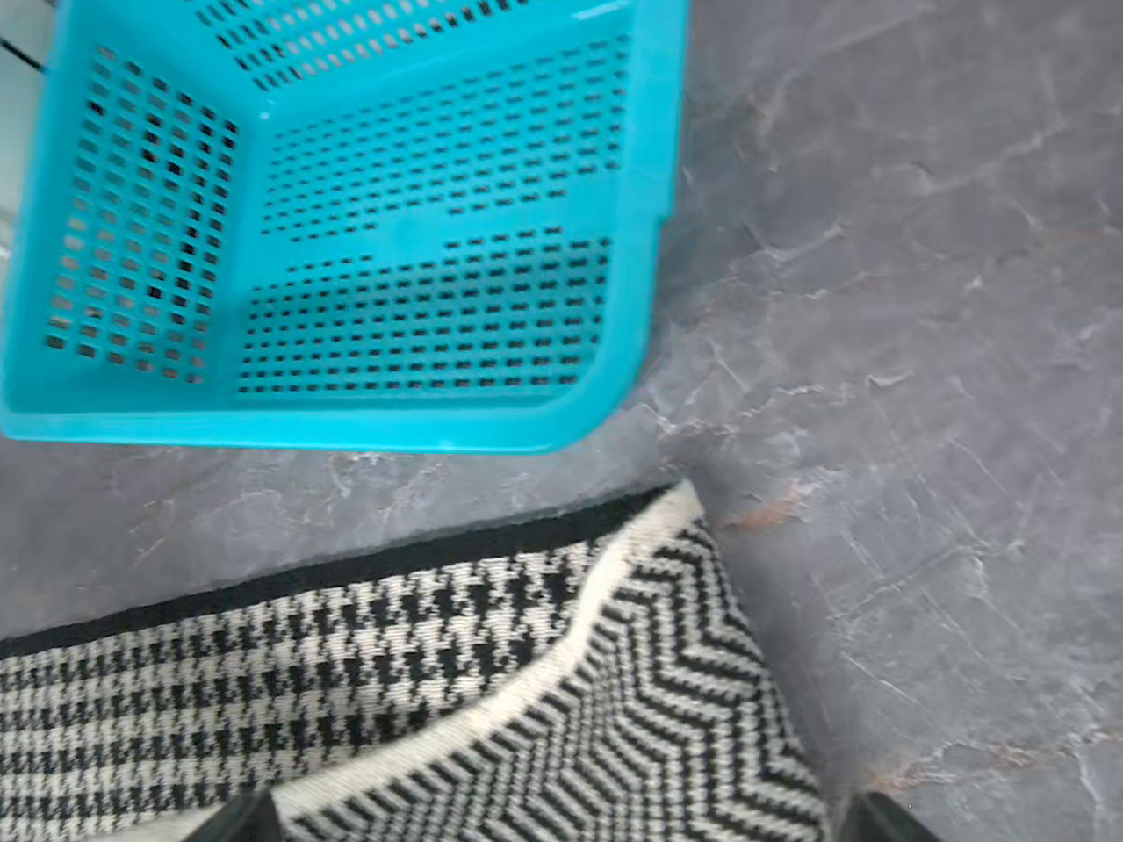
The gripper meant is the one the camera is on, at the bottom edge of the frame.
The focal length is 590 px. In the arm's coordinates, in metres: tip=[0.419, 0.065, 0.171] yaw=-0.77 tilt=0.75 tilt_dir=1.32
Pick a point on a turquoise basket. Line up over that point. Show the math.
Turquoise basket: at (347, 201)
Spot straight below the gripper: (727, 693)
Gap right in the picture ≈ -0.215 m
Gap up in the picture ≈ 0.253 m
Picture right, in the arm's axes = (cos(yaw), sin(yaw)) = (cos(-0.77), sin(-0.77)) = (0.718, -0.696)
Picture up, in the arm's axes = (-sin(yaw), cos(yaw)) = (0.696, 0.718)
Move = gap right × picture right + gap up × picture up = -0.215 × (0.718, -0.696) + 0.253 × (0.696, 0.718) = (0.022, 0.331) m
New position = tip + move = (0.419, 0.065) + (0.022, 0.331) = (0.441, 0.396) m
Length of the move = √(0.022² + 0.331²) = 0.332 m
Lined up already (within 0.02 m)? 0.332 ≥ 0.02, so no
